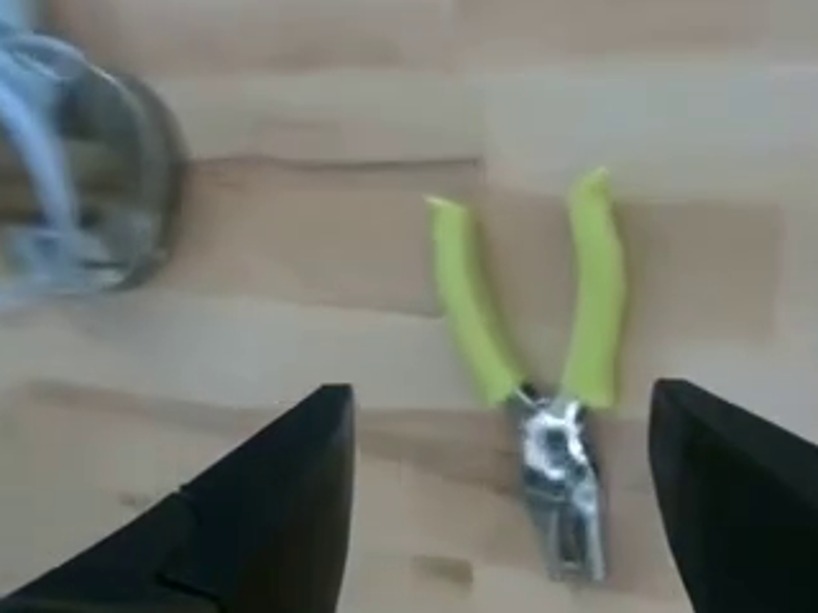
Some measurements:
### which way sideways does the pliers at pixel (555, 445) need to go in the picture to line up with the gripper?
Left

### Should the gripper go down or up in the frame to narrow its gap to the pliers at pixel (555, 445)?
Down

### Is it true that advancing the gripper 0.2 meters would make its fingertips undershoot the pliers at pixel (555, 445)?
No

